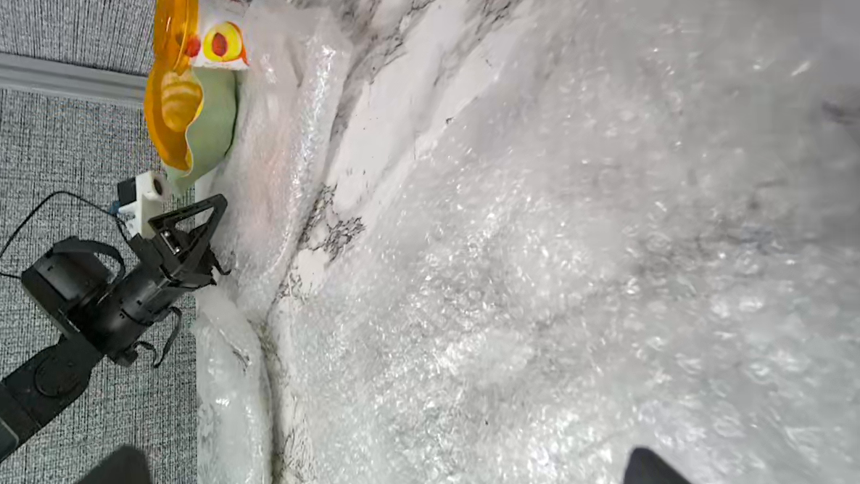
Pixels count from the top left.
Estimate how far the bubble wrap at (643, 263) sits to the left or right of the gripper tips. Probably 9.7 cm right.
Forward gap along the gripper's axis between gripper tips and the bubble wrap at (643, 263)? Looks like 9.6 cm.
